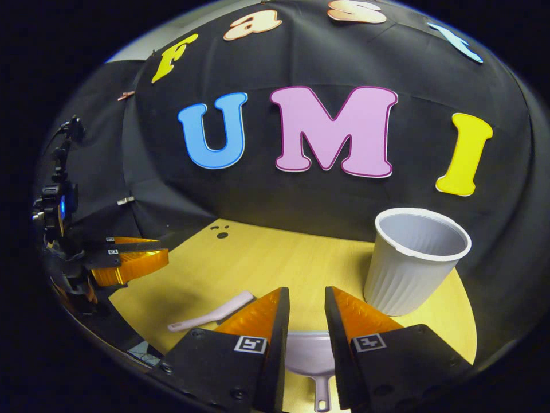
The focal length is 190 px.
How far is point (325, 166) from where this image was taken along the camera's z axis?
0.519 metres

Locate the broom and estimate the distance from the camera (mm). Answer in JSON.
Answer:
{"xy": [211, 314], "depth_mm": 360}

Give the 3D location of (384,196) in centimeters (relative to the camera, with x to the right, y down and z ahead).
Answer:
(34.1, -3.8, 50.2)

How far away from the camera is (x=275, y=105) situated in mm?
457

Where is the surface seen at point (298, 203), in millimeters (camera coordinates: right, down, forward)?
(82, -13, 650)

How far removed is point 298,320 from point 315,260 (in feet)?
0.922

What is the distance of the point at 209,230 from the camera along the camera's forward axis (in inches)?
35.42

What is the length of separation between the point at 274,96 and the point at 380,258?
0.547 m

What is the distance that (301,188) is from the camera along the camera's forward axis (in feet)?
1.987

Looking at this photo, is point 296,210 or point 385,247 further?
point 296,210

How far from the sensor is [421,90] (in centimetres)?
26.6

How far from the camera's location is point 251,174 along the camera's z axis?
64.6 centimetres

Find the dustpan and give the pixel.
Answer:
(311, 355)

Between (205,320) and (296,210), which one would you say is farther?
(296,210)

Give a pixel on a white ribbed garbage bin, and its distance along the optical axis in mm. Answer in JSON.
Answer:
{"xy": [415, 260], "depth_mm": 247}

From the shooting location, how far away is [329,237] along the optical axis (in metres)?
0.729

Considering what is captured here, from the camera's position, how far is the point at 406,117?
33.4cm

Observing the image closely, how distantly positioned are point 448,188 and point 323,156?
0.418 meters

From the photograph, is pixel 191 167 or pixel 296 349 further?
pixel 191 167

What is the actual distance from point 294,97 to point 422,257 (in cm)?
52.5
